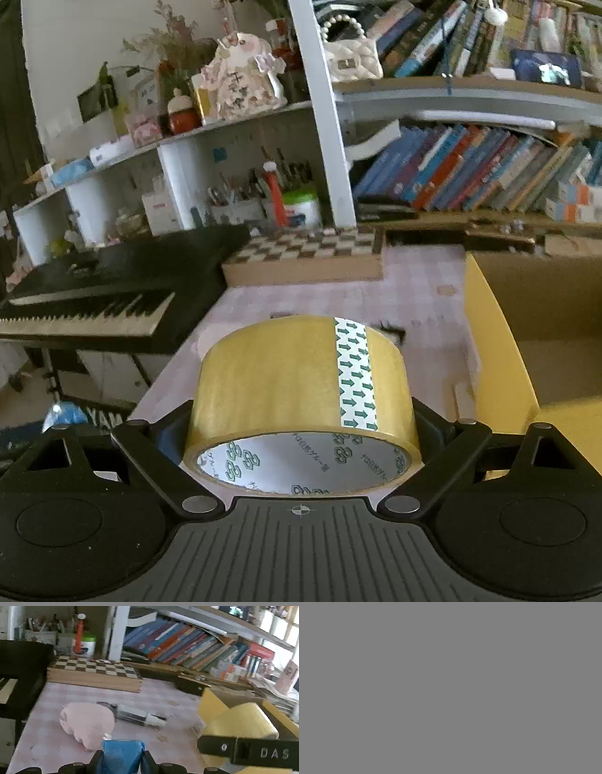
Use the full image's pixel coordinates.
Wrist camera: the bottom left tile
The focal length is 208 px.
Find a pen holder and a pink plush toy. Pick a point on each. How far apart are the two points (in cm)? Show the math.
Pen holder: pixel (40, 635), depth ~ 76.2 cm
Pink plush toy: pixel (89, 723), depth ~ 35.4 cm
Gap in the image plane ~ 41.6 cm
Depth gap = 76.2 - 35.4 = 40.8 cm
Straight-line distance = sqrt(gap in the image plane**2 + depth gap**2) = sqrt(41.6**2 + 40.8**2) = 58.3 cm
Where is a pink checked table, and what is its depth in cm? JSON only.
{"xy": [51, 732], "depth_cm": 39.4}
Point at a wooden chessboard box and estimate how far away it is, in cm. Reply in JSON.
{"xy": [95, 673], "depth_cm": 58.8}
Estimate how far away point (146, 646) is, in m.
0.795
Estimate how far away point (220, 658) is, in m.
0.855
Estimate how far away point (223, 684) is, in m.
0.846
